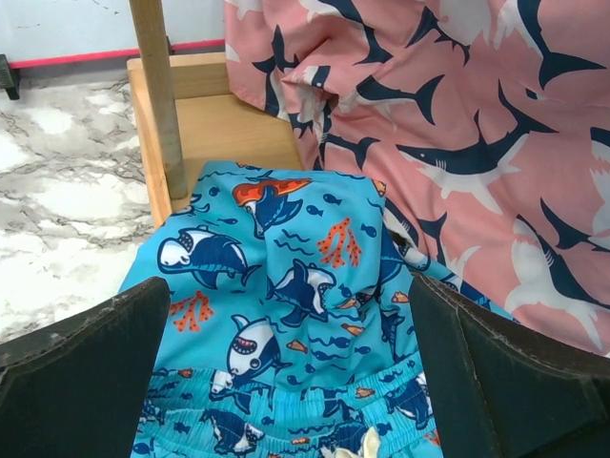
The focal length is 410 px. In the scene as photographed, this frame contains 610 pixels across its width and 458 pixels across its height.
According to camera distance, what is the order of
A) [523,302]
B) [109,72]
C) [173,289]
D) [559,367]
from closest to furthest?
[559,367] < [173,289] < [523,302] < [109,72]

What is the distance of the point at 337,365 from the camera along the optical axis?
0.332 meters

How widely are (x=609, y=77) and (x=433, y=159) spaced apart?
0.599 ft

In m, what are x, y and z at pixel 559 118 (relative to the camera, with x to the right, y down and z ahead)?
(0.182, -0.079, 0.290)

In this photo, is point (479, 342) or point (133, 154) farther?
point (133, 154)

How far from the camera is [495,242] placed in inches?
14.97

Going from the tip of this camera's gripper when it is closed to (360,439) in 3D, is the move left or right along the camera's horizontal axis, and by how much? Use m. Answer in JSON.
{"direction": "right", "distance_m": 0.047}

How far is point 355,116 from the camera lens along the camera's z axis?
16.09 inches

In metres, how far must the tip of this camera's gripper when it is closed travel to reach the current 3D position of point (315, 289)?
0.198

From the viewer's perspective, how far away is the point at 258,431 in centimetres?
27.7

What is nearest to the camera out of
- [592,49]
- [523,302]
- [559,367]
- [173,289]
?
[559,367]

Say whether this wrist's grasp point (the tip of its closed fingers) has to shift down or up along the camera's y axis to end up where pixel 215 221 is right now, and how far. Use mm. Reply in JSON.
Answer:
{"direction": "up", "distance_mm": 27}

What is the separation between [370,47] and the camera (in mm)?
383

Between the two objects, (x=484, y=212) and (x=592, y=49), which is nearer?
(x=592, y=49)

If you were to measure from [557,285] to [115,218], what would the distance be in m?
0.409

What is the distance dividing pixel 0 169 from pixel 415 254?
0.395m

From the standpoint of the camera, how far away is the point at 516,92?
30.0cm

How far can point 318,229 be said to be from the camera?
33.2 centimetres

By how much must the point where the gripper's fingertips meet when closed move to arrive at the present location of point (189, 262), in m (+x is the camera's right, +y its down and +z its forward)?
(-0.086, 0.006, 0.174)

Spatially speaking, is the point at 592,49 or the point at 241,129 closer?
the point at 592,49

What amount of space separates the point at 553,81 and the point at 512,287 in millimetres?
195

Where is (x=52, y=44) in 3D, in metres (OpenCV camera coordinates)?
(-0.250, -0.183, 0.410)

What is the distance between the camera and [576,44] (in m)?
0.234

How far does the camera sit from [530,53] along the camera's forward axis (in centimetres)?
25.9

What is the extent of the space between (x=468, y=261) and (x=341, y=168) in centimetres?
15.0

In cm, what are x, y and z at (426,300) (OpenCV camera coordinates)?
(3.9, 2.3, 13.0)

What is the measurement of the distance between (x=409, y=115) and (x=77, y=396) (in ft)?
1.217
